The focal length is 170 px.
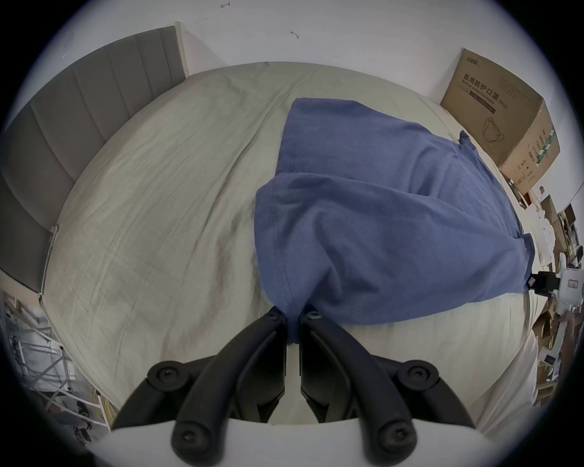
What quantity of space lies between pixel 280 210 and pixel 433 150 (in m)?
0.29

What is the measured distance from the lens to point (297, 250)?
0.392 ft

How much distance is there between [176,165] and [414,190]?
11.90 inches

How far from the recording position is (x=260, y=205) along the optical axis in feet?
0.47

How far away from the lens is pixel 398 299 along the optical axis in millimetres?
120

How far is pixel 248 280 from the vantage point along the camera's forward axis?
4.89 inches

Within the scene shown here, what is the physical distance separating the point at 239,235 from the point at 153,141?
28.1 centimetres

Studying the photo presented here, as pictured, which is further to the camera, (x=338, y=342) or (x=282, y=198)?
(x=282, y=198)

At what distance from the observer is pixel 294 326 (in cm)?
9.4

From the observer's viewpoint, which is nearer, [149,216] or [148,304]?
[148,304]

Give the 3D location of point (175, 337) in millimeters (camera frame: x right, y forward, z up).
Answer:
(-90, 99, -80)

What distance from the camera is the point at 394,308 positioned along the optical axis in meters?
0.12

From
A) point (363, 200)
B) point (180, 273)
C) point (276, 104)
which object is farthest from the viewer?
point (276, 104)

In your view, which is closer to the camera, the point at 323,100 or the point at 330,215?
the point at 330,215

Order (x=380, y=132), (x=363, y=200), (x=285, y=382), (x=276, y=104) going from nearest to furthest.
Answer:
(x=285, y=382) → (x=363, y=200) → (x=380, y=132) → (x=276, y=104)

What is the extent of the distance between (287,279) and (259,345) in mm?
49

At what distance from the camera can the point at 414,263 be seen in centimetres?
12.9

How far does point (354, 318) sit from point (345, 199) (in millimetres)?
99

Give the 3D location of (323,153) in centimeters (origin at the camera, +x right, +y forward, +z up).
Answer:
(3.7, 19.0, 9.7)

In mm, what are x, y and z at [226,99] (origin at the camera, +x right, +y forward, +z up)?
(-143, 284, 294)

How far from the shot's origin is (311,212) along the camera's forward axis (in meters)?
0.14

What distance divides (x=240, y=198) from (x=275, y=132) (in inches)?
4.87

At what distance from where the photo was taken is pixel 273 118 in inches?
9.24
